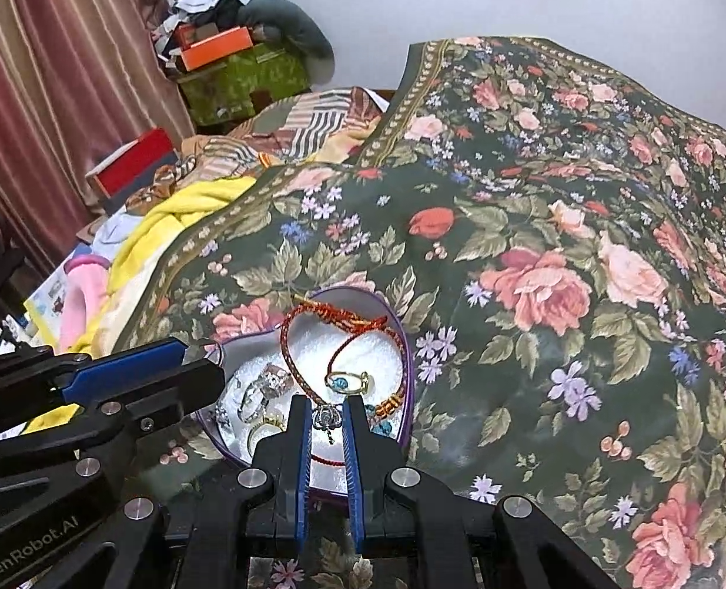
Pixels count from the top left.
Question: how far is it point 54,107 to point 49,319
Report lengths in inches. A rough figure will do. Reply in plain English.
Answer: Going straight from point 54,107 to point 49,319 covers 46 inches.

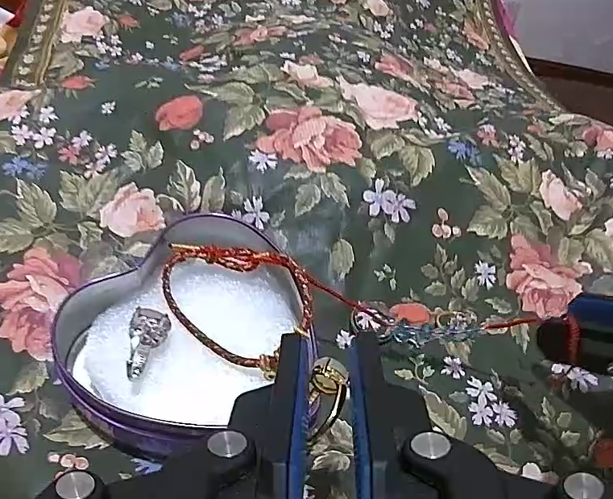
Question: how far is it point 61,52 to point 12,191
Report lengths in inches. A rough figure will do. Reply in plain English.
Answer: Going straight from point 61,52 to point 12,191 covers 11 inches.

